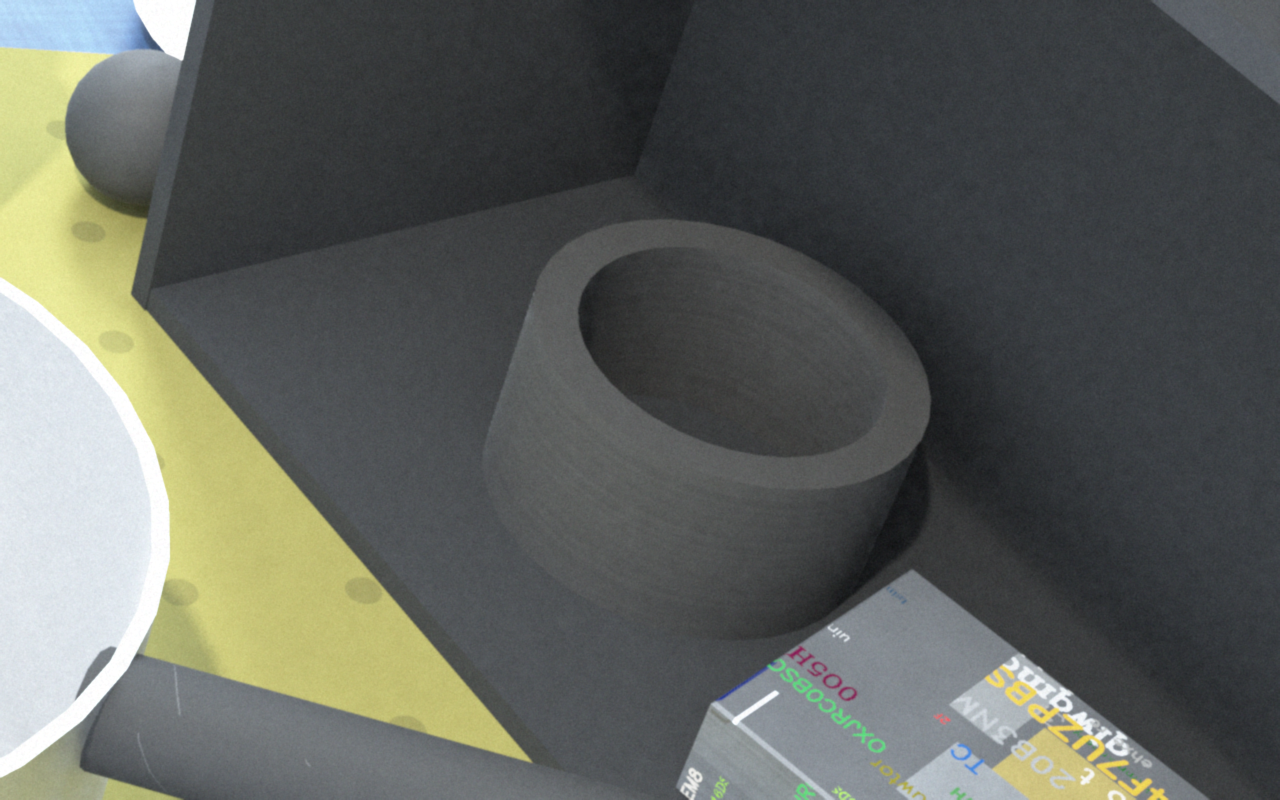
The camera sees point x=940, y=779 at a depth of 62.6 cm.
Looking through the camera, the ball near x=122, y=122 is about 73.1 cm away.
A string stretched from the ball near x=122, y=122 to point x=901, y=763 would measure 25.8 cm.
